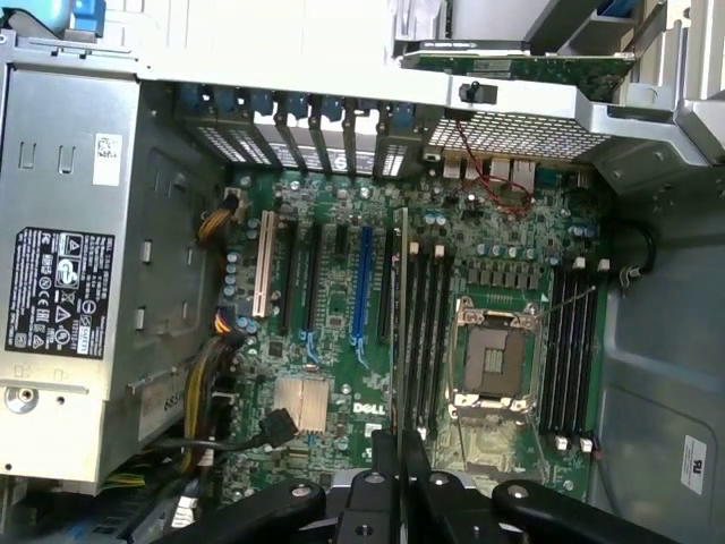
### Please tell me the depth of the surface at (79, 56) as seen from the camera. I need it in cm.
Around 22.3 centimetres.

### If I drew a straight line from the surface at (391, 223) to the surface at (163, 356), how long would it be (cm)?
Around 20.2 centimetres, point to point.

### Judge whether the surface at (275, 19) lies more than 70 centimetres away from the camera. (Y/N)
N

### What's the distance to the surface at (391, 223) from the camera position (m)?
That's 0.377 metres.

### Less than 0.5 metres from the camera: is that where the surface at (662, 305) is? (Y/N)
Y

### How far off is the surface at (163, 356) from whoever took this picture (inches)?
Approximately 11.4 inches.

